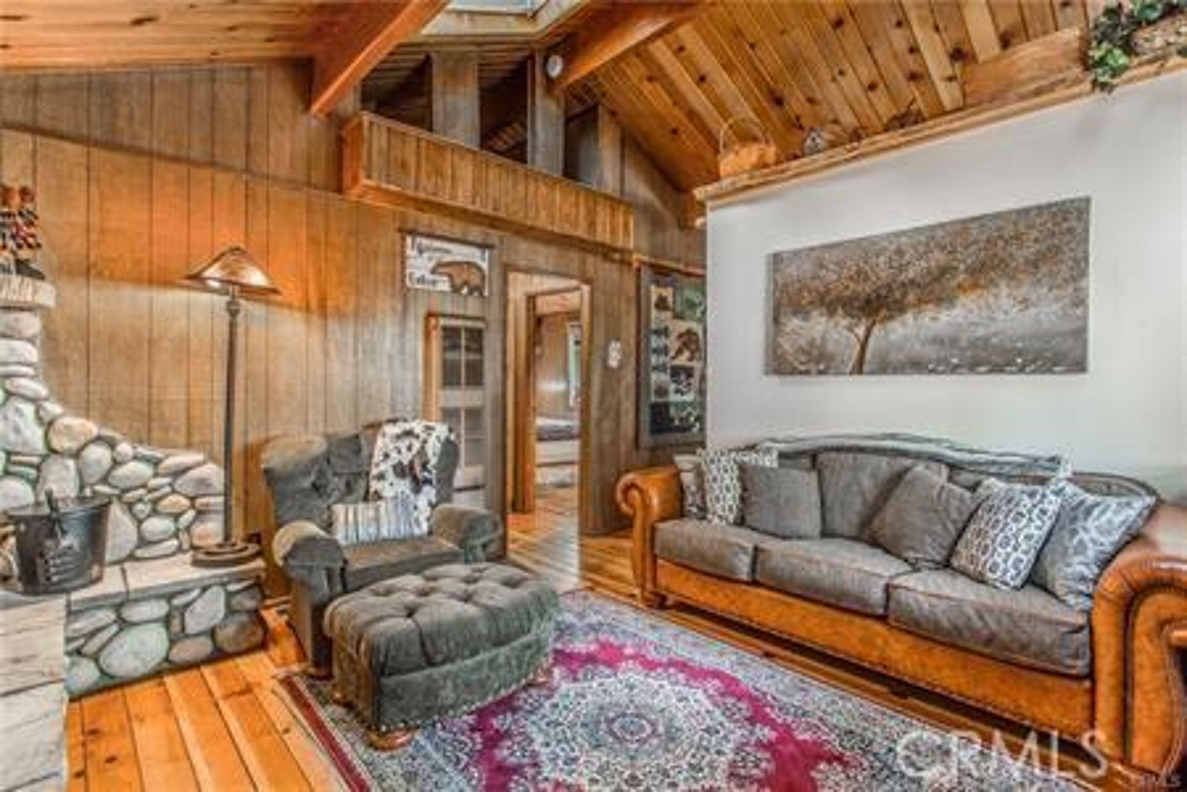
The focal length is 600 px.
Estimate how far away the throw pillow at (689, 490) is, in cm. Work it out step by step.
Endpoints: (686, 453), (692, 518)
Actual size: about 36.9 cm
Size in pixels = sqrt((692 - 686)^2 + (518 - 453)^2) = 65 px
Distance = focal length * actual size / size in pixels = 600 * 36.9 / 65 = 340.6 cm
